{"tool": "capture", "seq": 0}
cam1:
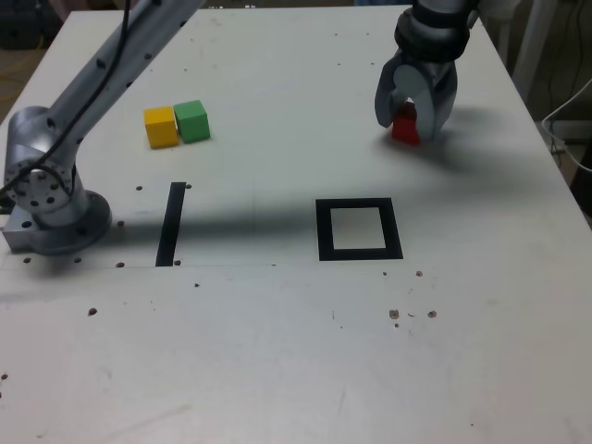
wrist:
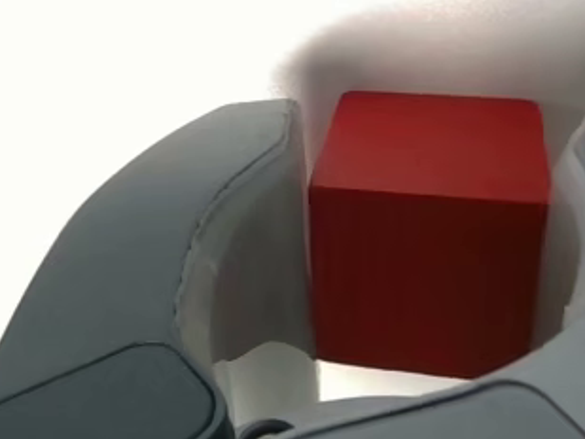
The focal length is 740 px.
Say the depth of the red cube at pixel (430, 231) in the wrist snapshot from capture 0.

11 cm

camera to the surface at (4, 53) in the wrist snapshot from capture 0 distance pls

16 cm

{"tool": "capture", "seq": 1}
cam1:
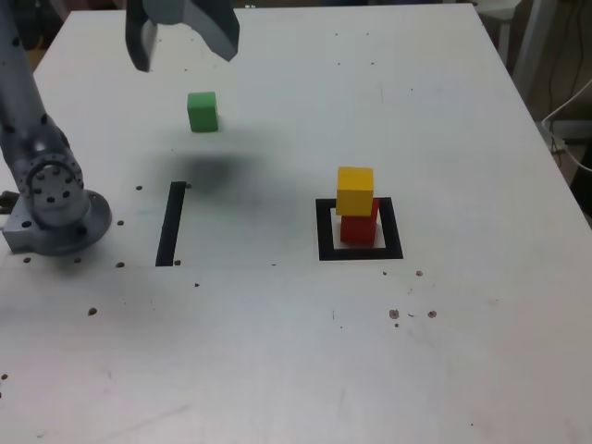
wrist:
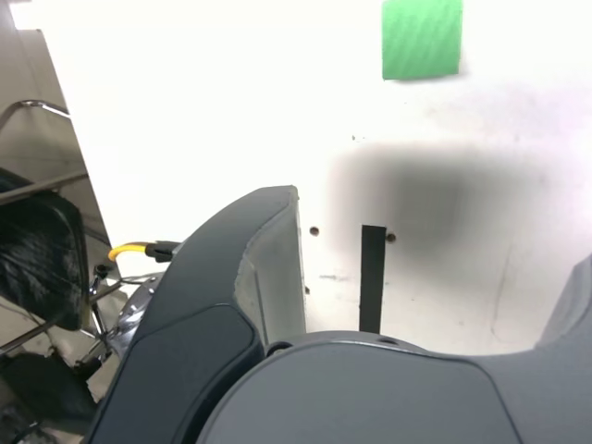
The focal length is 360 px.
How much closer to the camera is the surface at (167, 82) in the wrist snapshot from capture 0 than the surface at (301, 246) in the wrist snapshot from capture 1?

17 cm

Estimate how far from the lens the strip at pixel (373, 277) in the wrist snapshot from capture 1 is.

32 cm

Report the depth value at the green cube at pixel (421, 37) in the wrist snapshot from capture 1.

19 cm

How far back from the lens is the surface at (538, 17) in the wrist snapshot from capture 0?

13 cm

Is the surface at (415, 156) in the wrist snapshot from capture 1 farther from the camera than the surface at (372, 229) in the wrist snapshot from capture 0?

yep

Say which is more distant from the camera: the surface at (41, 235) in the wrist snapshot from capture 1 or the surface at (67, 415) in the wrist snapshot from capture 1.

the surface at (67, 415) in the wrist snapshot from capture 1

